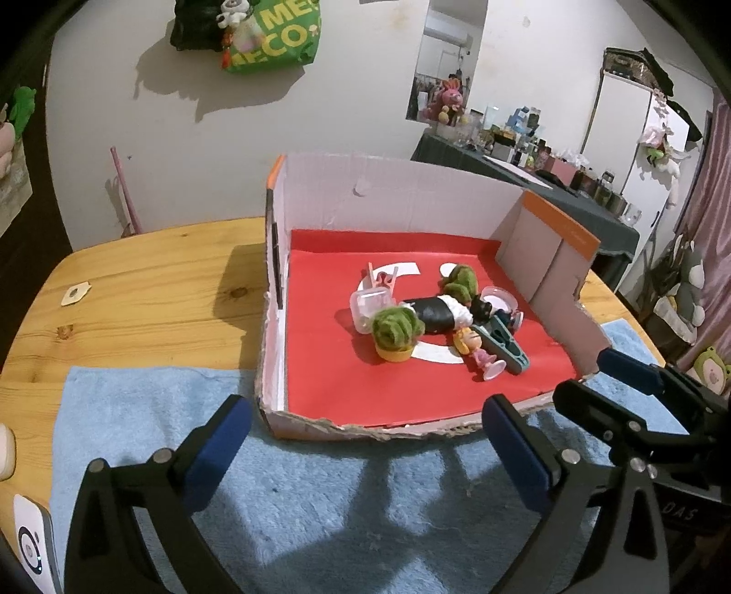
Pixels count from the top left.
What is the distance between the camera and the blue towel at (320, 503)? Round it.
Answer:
13 centimeters
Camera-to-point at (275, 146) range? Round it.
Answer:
95 centimeters
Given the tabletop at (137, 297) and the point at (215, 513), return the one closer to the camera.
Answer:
the point at (215, 513)
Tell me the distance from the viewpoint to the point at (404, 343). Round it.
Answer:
18 centimeters
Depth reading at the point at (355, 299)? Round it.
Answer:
22 centimeters
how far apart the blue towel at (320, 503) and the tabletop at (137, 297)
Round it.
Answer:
26 centimeters
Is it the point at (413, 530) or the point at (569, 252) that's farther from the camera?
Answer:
the point at (569, 252)
